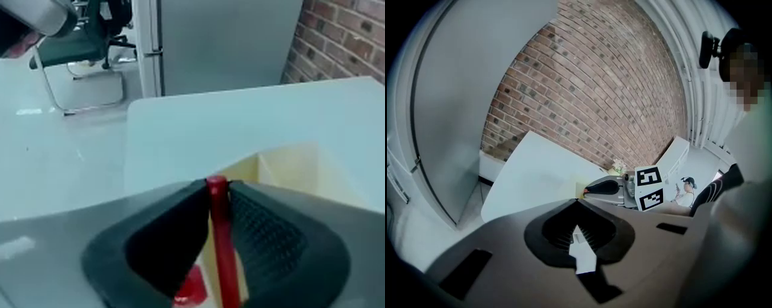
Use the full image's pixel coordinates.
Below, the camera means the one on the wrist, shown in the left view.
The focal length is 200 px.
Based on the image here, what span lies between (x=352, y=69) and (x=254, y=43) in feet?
1.094

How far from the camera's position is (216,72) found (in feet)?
2.129

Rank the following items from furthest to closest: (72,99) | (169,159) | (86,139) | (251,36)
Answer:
1. (72,99)
2. (86,139)
3. (251,36)
4. (169,159)

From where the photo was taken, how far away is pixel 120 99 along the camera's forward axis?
143.9 centimetres

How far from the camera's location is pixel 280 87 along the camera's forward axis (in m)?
0.349

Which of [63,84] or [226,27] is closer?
[226,27]

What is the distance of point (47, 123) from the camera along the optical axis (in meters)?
1.264

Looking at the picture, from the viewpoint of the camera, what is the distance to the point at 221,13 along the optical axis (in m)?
0.478

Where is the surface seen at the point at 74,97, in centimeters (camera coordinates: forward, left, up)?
(143.6, 93.0, 37.5)

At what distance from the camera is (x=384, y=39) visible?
32.3cm

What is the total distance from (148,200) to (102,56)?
4.073 feet

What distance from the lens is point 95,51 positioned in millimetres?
1016

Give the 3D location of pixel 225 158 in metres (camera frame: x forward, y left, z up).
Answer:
(0.263, -0.042, -0.006)

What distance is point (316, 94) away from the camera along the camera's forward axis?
13.46 inches

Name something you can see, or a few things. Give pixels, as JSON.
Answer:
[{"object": "red pen", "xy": [221, 260]}, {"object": "pen holder", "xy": [309, 172]}]

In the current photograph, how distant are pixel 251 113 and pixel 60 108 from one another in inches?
56.08

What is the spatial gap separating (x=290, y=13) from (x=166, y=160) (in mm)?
642

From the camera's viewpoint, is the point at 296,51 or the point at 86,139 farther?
the point at 86,139
